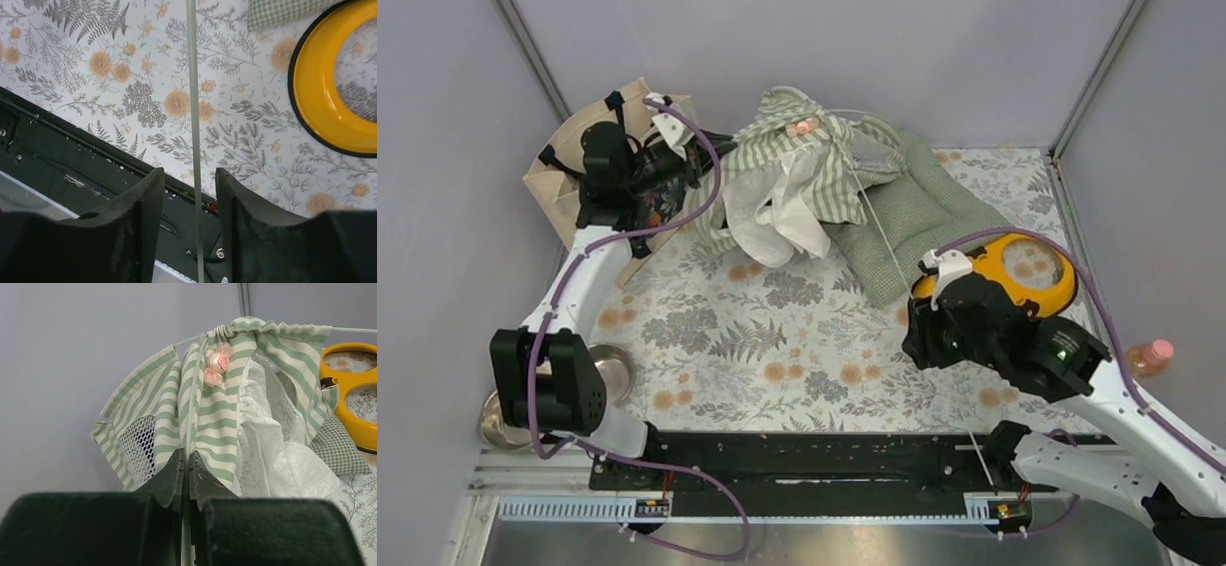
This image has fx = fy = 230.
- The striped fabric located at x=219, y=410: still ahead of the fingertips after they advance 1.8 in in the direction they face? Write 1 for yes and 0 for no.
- 1
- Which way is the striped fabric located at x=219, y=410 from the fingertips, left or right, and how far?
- 1.1 in to the right
